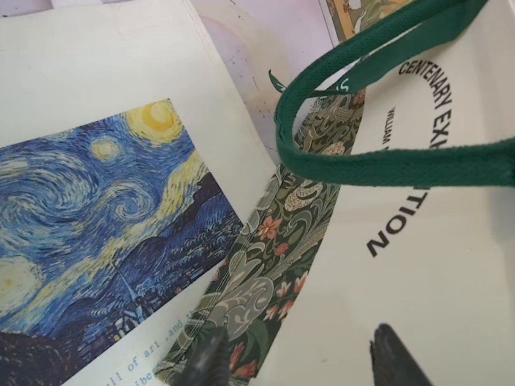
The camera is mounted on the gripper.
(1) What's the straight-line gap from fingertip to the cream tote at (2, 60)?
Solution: 11.2 in
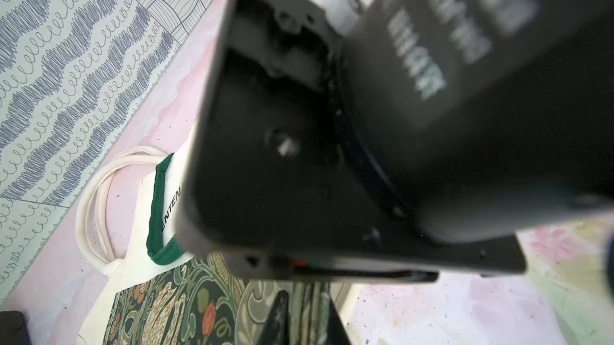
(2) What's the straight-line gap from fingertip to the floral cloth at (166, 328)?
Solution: 8.2 in
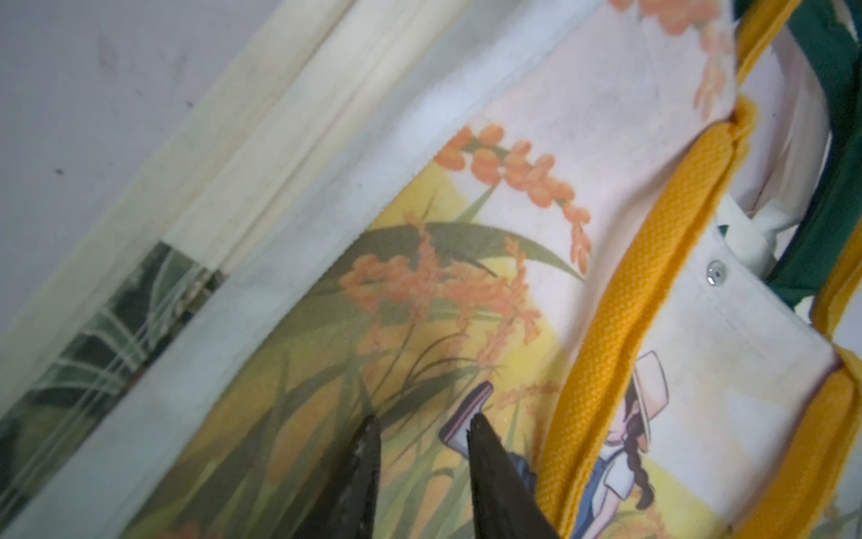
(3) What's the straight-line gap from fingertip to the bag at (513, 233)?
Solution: 2.6 in
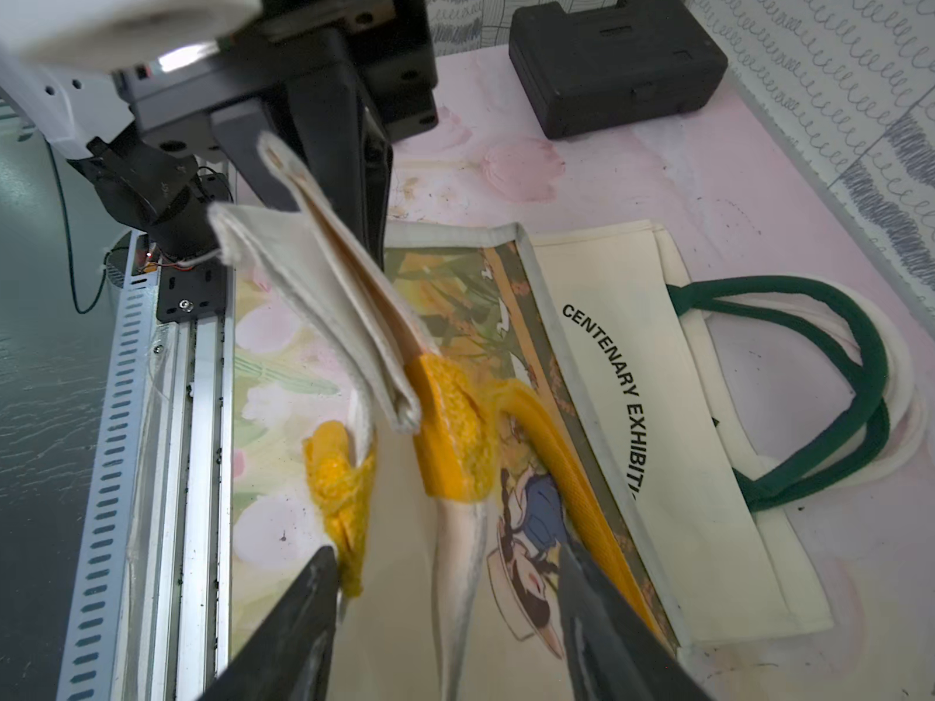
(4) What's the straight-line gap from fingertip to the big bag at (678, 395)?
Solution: 14.2 in
